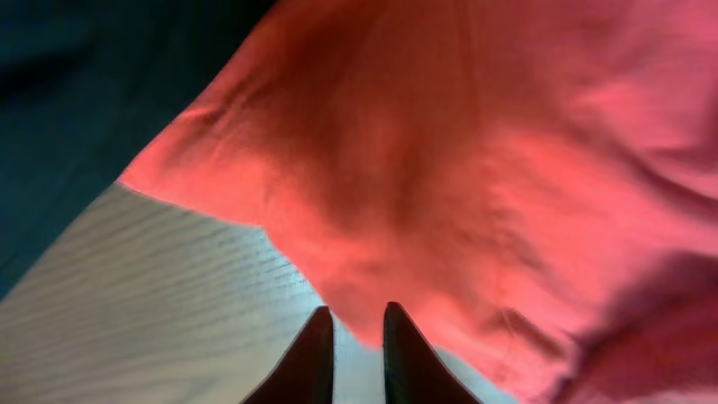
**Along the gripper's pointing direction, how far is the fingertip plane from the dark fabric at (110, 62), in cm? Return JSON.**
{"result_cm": 5.0}

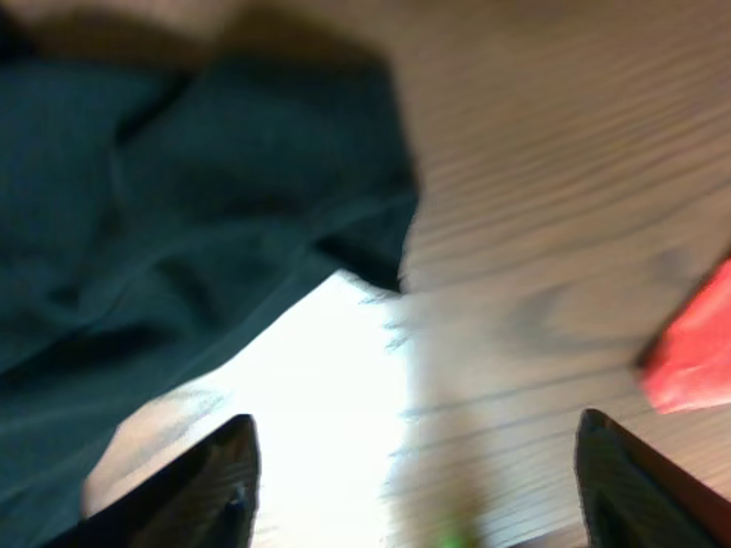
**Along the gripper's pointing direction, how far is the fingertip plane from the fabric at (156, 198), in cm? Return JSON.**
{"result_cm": 11.6}

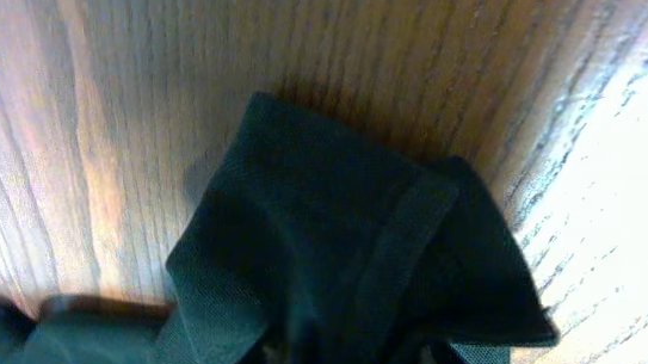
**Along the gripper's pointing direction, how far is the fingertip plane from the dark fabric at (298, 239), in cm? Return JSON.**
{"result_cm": 1.5}

